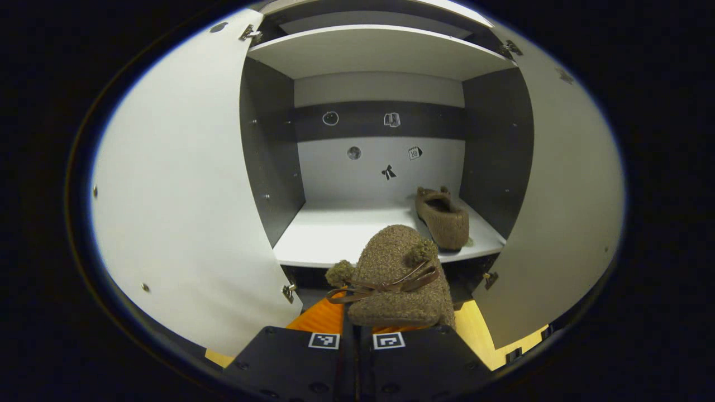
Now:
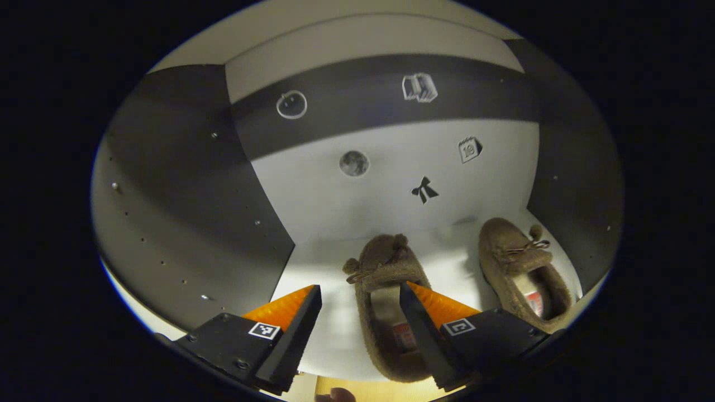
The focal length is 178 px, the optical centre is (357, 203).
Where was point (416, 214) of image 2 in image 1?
[384, 186]
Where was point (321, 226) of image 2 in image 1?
[327, 187]
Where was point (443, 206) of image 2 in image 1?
[399, 183]
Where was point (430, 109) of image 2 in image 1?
[395, 130]
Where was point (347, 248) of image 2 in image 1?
[341, 201]
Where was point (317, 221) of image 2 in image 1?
[326, 183]
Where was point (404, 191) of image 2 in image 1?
[377, 171]
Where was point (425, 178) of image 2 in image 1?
[389, 166]
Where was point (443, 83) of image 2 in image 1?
[404, 118]
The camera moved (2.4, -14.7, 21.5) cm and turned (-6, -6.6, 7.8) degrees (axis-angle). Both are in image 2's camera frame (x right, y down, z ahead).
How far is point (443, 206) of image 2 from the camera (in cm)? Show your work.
Same point in image 1: (399, 183)
Lens distortion: too large to triangulate
Depth ≈ 27.3 cm
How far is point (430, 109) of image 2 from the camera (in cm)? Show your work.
Same point in image 1: (395, 130)
Lens distortion: too large to triangulate
Depth ≈ 18.8 cm
